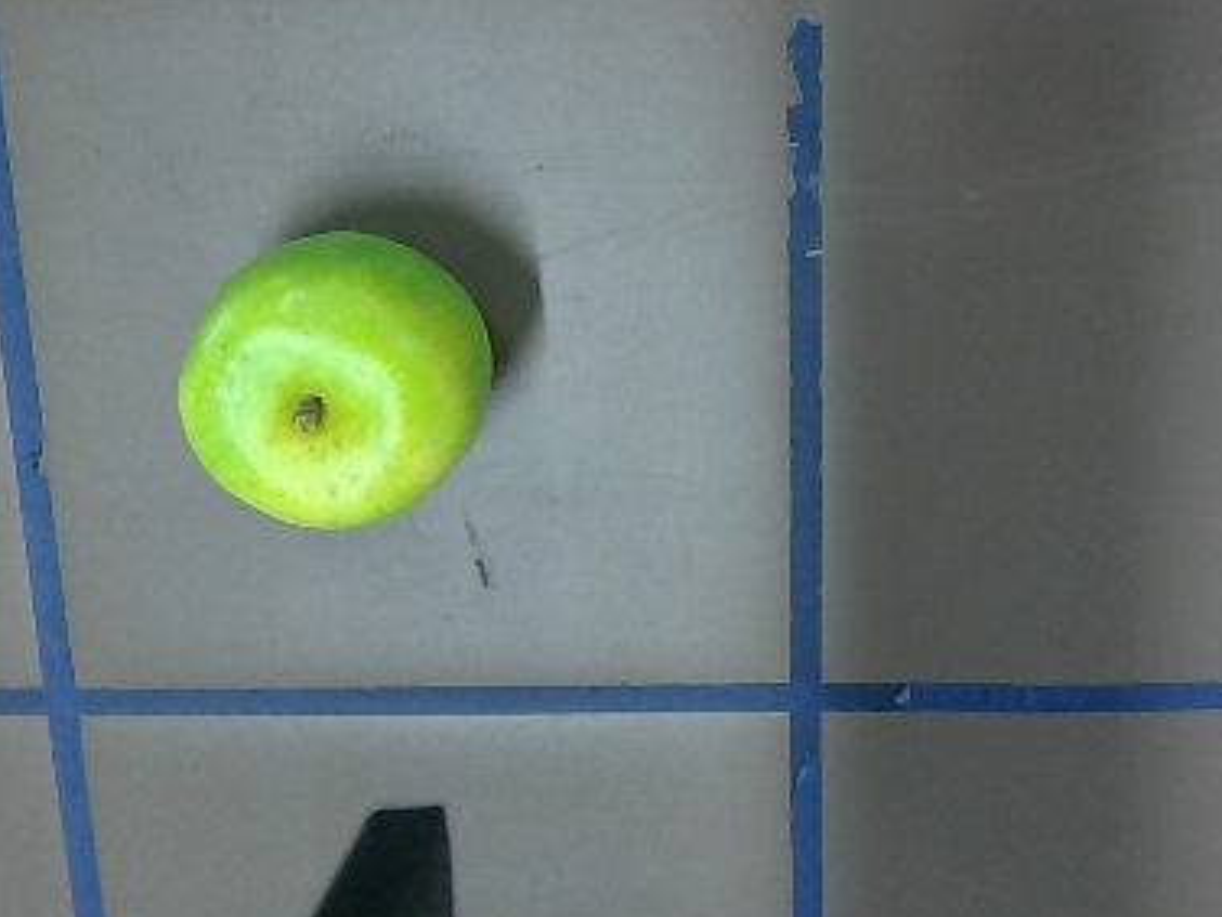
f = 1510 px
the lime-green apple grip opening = 7.7 centimetres
